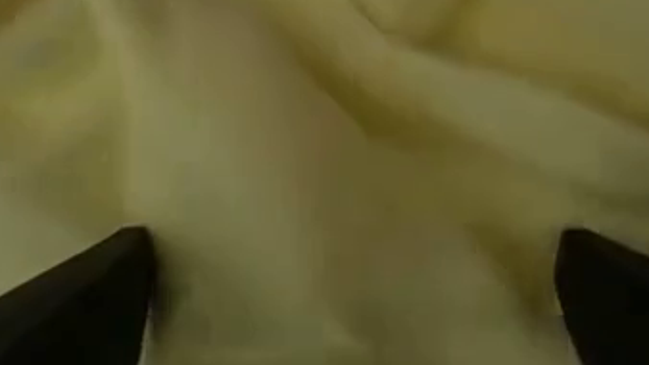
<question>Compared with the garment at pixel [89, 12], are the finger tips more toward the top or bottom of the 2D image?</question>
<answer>bottom</answer>
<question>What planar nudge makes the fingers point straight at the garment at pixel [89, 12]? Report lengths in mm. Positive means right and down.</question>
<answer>(-51, -36)</answer>
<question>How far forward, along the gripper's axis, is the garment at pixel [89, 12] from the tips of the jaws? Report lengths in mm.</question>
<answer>28</answer>
